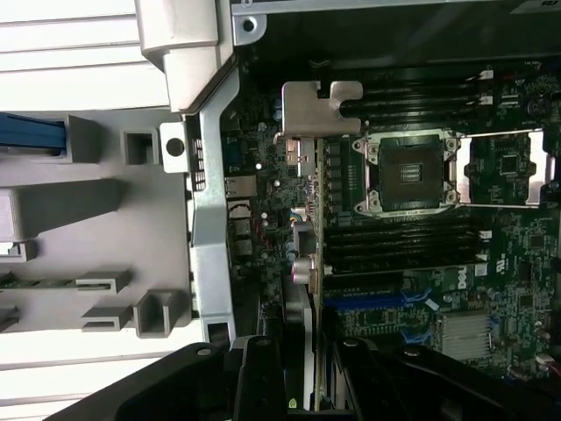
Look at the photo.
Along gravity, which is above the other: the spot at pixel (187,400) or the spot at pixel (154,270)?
The spot at pixel (187,400)
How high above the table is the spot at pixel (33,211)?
13.2 centimetres
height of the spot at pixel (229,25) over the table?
16.6 centimetres
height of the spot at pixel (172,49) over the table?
16.5 centimetres
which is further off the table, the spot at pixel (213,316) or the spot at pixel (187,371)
The spot at pixel (187,371)
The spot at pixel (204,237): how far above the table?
16.4 centimetres
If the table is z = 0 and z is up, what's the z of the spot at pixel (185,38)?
16.8 centimetres
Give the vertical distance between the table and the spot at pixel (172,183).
0.0 centimetres
